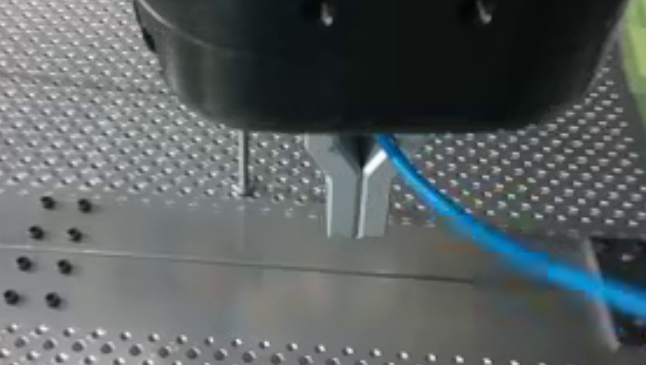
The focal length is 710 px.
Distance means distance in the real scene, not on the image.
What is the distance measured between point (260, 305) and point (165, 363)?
0.08m

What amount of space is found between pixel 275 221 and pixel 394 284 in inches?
4.36

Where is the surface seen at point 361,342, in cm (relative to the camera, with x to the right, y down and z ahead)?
(2.8, 11.7, 52.2)

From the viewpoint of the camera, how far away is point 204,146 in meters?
0.64

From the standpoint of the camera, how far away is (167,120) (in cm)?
65.2

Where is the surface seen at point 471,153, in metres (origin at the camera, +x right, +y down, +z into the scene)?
(0.136, -0.027, 0.654)

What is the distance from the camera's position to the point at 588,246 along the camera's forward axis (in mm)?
593

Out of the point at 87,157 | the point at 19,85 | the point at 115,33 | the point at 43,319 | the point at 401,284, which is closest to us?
the point at 43,319

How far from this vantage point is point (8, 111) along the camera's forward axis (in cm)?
64.5

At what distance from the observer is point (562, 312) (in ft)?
1.82

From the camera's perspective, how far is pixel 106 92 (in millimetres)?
671

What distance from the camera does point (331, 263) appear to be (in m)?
0.56

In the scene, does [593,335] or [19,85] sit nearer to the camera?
[593,335]

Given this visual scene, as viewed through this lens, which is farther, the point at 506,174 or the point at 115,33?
the point at 115,33

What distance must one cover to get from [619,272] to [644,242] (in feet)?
0.14

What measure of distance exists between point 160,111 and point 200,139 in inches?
2.09

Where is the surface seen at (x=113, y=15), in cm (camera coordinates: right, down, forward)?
(-22.2, -17.7, 74.7)

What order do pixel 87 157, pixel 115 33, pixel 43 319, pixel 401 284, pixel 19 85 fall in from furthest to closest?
pixel 115 33, pixel 19 85, pixel 87 157, pixel 401 284, pixel 43 319

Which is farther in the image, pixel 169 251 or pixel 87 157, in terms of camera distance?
pixel 87 157

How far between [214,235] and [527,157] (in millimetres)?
294

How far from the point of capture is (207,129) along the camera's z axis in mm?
649

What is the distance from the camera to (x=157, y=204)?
58.8 centimetres

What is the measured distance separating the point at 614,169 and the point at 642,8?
274 millimetres
